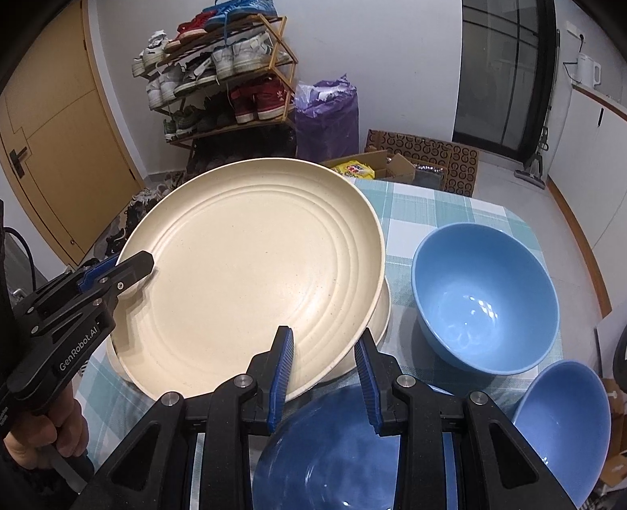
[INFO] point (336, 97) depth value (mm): 621
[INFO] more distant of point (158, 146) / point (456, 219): point (158, 146)
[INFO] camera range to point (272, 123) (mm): 823
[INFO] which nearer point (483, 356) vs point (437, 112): point (483, 356)
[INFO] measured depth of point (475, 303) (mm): 256
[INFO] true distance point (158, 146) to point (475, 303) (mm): 1993
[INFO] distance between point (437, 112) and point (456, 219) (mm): 728
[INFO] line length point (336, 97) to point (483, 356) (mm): 720
